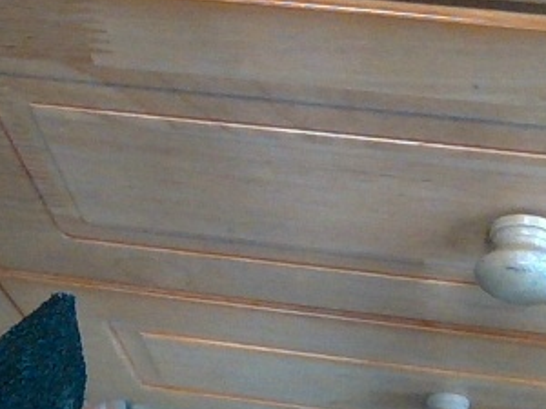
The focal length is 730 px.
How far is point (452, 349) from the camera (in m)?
0.270
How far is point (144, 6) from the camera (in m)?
0.153
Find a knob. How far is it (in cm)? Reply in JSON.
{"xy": [521, 271], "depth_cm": 18.0}
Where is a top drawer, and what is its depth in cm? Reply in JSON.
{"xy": [312, 149], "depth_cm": 18.4}
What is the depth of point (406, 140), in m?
0.176
